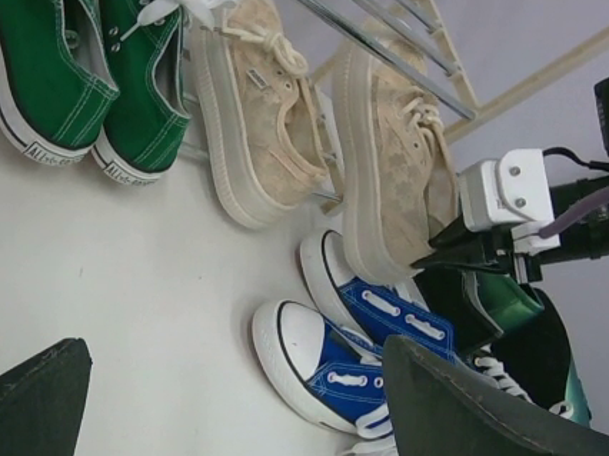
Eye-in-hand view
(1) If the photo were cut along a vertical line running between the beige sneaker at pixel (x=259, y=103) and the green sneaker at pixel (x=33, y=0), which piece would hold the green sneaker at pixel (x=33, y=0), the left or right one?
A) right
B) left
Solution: B
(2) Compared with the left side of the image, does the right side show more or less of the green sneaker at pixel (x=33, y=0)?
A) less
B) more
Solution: A
